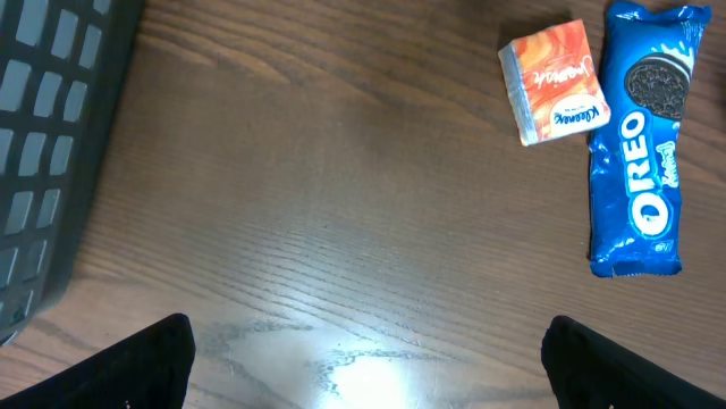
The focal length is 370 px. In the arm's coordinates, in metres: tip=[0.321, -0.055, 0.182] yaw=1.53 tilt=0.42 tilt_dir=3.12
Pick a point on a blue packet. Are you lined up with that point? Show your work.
Blue packet: at (653, 40)
Spot straight below the gripper: (366, 239)
Error right in the image ≈ 0.190 m
Error up in the image ≈ 0.142 m
Image right, in the arm's axes = (cos(yaw), sin(yaw)) = (cos(1.53), sin(1.53)) = (0.041, 0.999)
Image up, in the arm's axes = (-sin(yaw), cos(yaw)) = (-0.999, 0.041)
Move = error right × image right + error up × image up = 0.190 × (0.041, 0.999) + 0.142 × (-0.999, 0.041) = (-0.134, 0.196) m
Target = tip + move = (0.321, -0.055) + (-0.134, 0.196) = (0.187, 0.141) m
Distance to move = √((-0.134)² + 0.196²) = 0.237 m
Lined up (within 0.02 m)? 0.237 ≥ 0.02, so no
